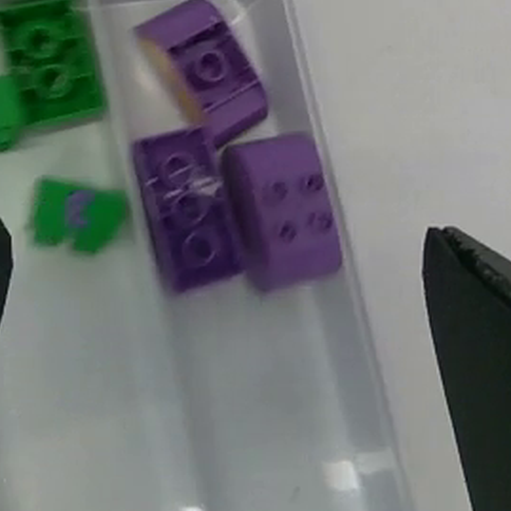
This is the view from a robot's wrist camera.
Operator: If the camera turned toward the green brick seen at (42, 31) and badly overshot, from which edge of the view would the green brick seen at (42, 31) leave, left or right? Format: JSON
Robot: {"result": "right"}
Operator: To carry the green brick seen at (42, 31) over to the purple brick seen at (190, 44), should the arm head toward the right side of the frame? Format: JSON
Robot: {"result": "yes"}
